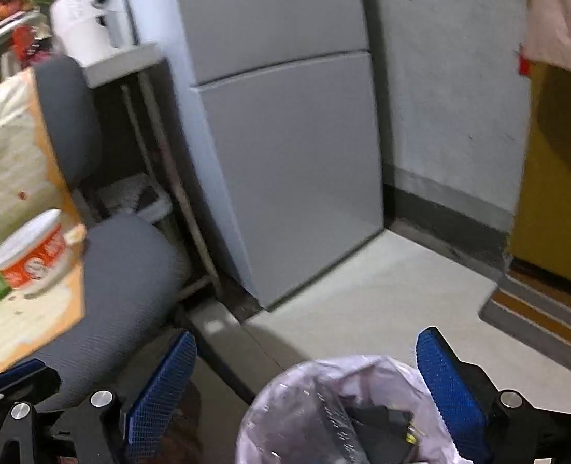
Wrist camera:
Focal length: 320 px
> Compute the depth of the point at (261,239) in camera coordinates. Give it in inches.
30.7 inches
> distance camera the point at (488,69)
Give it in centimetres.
59.7 centimetres
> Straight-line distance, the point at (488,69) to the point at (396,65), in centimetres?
29.1 centimetres
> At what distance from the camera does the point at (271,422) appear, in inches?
13.5 inches
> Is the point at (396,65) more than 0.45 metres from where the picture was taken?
Yep
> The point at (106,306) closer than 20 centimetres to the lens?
Nope
